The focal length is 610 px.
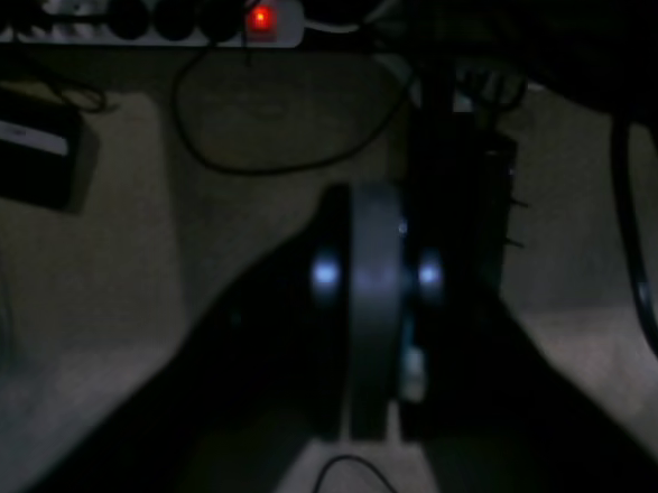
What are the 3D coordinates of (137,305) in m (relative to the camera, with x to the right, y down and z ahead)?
(-0.237, 0.074, 0.769)

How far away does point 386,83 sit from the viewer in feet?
2.255

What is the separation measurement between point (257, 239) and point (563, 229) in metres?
0.412

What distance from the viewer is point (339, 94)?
0.689 meters

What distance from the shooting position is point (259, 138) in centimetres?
70.2

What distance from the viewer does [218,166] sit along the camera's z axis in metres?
0.712

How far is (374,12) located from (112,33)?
0.250m

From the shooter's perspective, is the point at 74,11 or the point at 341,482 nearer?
the point at 74,11

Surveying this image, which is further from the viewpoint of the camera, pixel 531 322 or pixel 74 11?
pixel 531 322

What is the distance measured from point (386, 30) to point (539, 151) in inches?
11.10

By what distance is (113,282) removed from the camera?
758 mm

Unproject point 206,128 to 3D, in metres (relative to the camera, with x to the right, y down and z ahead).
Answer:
(-0.136, -0.132, 0.695)

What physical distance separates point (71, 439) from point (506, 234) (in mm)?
639

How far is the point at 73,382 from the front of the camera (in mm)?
805

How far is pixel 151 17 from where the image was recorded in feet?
1.882

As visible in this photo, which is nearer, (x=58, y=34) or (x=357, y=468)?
(x=58, y=34)

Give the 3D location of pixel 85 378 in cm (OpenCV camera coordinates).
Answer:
(-31.5, 17.2, 80.3)

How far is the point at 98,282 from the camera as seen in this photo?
0.757 metres

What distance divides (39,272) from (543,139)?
64.2 centimetres

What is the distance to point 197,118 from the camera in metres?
0.691

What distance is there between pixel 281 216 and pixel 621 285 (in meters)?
0.503
